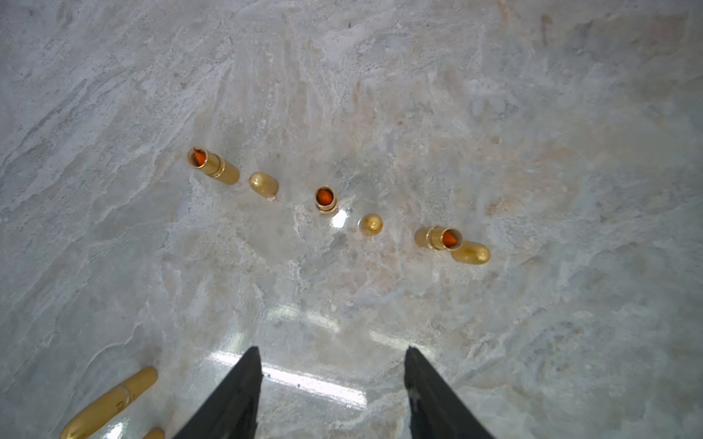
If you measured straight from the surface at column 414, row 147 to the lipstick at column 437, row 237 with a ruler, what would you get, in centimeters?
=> 10.0 centimeters
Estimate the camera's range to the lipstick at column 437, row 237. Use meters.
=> 0.191 meters
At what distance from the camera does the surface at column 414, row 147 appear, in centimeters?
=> 24.8 centimeters
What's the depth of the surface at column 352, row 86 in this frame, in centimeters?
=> 25.2 centimeters
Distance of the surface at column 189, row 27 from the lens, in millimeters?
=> 257 millimeters
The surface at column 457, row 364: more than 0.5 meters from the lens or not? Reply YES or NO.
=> NO
